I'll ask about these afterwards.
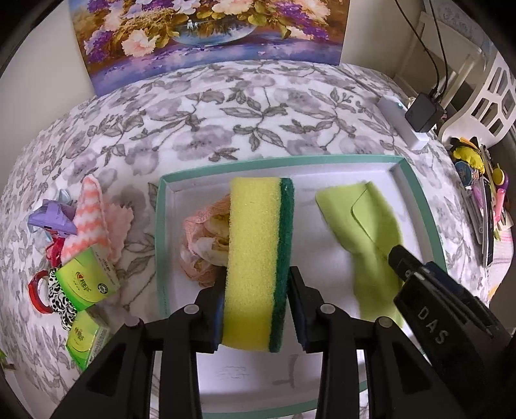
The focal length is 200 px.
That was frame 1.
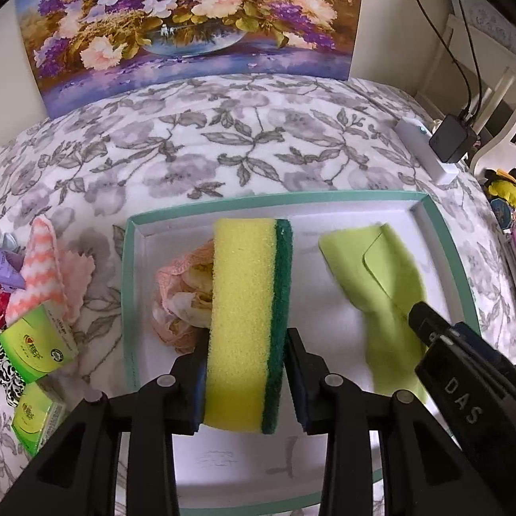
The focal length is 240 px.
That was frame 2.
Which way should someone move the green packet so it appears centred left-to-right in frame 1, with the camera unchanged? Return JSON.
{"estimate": "right"}
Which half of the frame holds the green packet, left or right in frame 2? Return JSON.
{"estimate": "left"}
